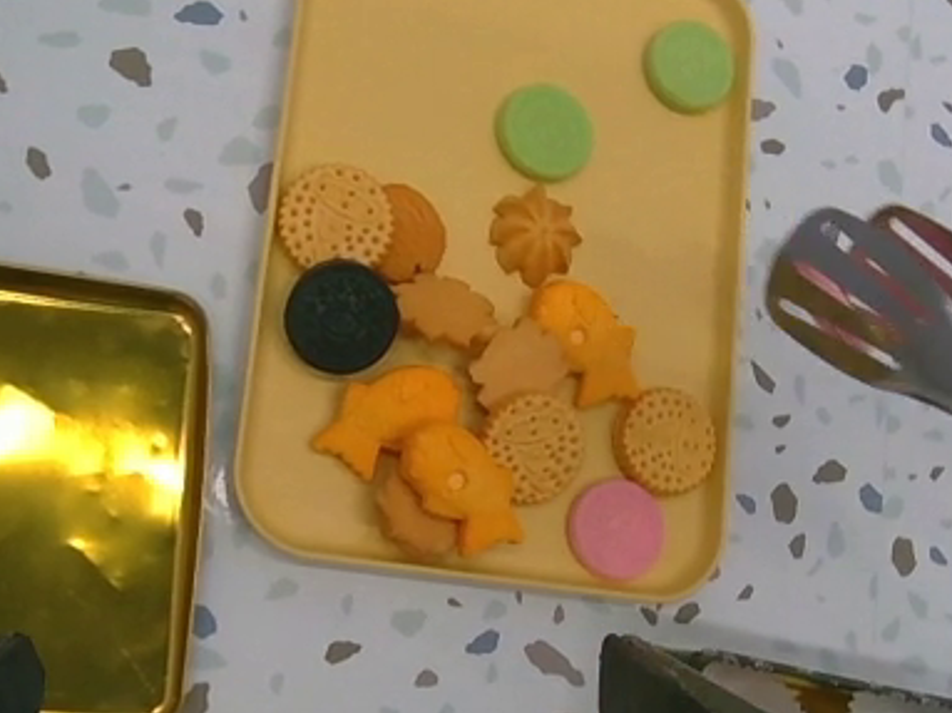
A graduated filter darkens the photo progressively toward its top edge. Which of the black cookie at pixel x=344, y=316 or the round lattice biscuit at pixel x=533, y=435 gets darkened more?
The black cookie
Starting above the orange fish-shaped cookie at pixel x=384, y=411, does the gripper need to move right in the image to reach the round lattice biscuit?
Yes
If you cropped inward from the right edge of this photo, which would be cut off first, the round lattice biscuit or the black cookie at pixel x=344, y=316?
The round lattice biscuit
